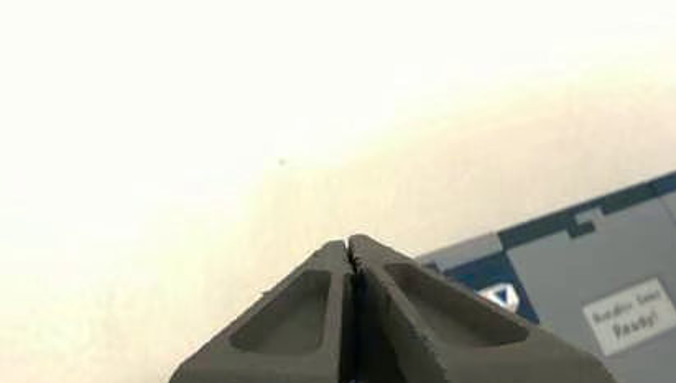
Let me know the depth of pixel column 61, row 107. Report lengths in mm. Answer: 417 millimeters
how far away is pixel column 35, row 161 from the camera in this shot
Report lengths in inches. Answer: 15.8 inches
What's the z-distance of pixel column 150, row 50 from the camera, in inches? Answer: 17.6 inches
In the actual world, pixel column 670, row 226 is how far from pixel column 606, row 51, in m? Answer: 0.198 meters
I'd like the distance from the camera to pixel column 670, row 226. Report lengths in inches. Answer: 15.0 inches
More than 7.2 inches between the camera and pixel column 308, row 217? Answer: yep
